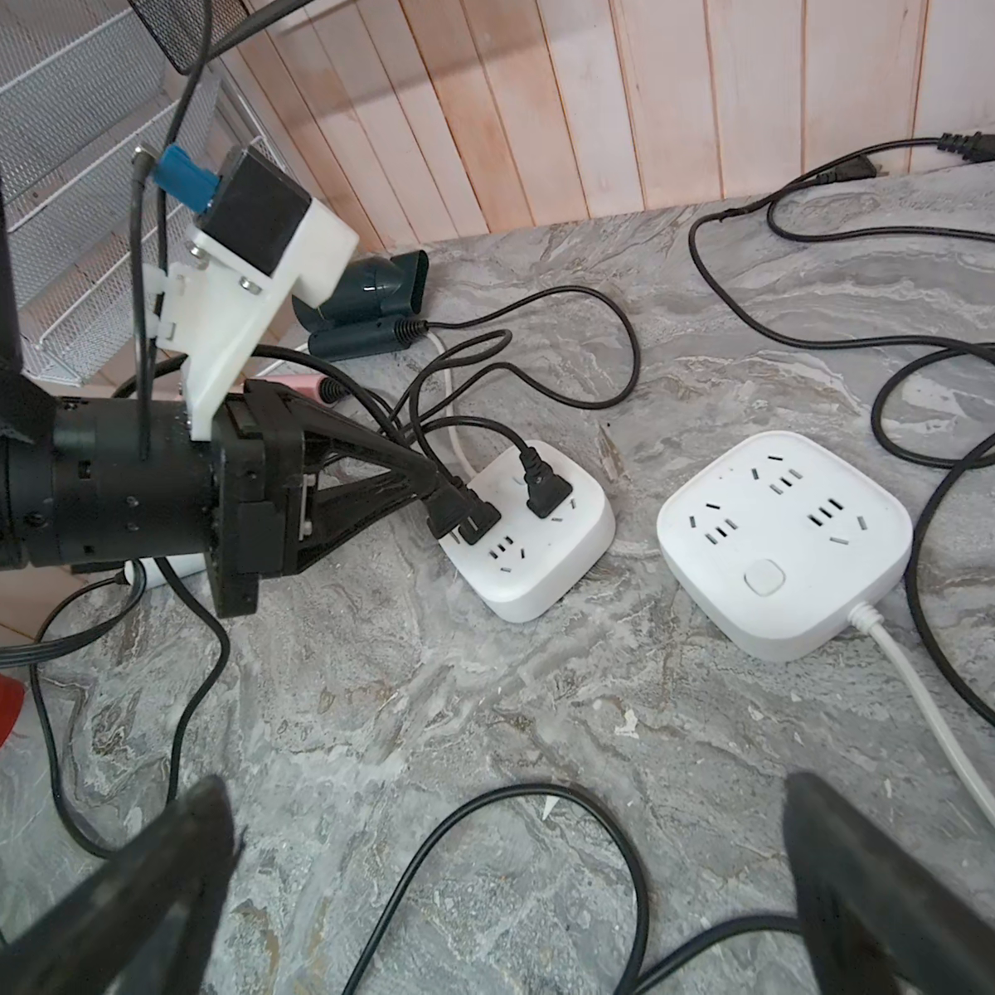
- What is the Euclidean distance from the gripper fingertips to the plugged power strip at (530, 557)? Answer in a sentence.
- The Euclidean distance from the gripper fingertips to the plugged power strip at (530, 557) is 9.4 inches.
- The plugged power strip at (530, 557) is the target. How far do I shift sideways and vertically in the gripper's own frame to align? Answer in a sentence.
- The sideways and vertical offset from the gripper's axis to the plugged power strip at (530, 557) is 0.3 inches right and 3.7 inches down.
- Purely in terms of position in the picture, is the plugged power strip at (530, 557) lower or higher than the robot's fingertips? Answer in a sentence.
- In the picture, the plugged power strip at (530, 557) appears higher than the robot's fingertips.
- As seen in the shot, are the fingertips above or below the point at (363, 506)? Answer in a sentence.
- In the shot, the fingertips are below the point at (363, 506).
